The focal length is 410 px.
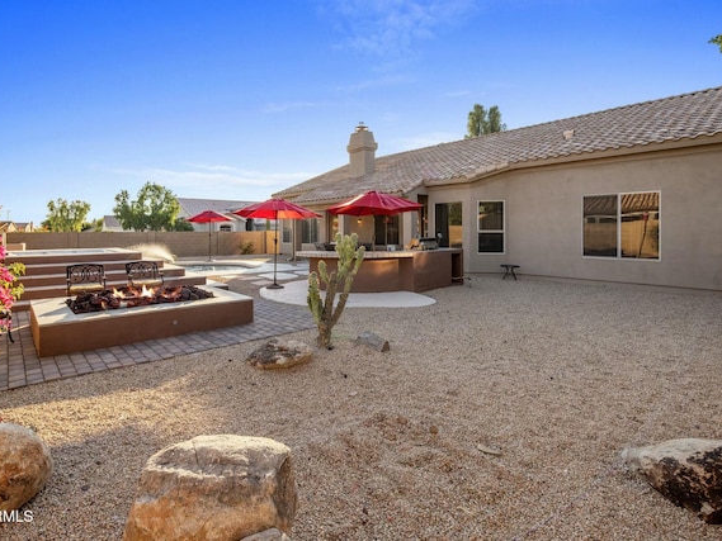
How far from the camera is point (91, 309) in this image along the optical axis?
6.65 metres

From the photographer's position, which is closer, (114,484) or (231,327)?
(114,484)

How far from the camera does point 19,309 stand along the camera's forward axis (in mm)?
8719

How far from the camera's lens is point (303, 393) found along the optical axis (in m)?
4.66

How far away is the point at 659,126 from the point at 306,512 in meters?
14.6

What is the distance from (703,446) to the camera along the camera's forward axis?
297 cm

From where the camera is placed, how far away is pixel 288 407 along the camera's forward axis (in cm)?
429

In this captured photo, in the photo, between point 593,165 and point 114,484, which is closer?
point 114,484

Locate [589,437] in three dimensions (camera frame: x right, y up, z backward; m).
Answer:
(2.05, -1.51, -3.74)

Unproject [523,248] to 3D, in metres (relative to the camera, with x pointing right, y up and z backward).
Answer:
(5.70, 0.76, -14.54)

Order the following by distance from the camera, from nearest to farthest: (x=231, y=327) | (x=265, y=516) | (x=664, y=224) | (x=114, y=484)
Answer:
(x=265, y=516) → (x=114, y=484) → (x=231, y=327) → (x=664, y=224)

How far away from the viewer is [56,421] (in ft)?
12.7

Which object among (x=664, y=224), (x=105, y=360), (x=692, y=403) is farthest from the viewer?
(x=664, y=224)

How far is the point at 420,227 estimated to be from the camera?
54.9 ft

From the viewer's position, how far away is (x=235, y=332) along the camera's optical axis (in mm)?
7263

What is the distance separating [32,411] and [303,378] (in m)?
2.85

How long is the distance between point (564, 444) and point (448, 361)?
7.45 ft

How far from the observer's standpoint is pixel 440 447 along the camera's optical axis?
3.52 metres

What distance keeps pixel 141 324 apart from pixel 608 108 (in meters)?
18.1

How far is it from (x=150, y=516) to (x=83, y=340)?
509cm

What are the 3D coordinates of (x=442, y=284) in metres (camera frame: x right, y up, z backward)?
(2.55, -0.44, -12.98)

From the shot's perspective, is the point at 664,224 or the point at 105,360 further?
the point at 664,224

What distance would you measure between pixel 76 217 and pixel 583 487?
129ft
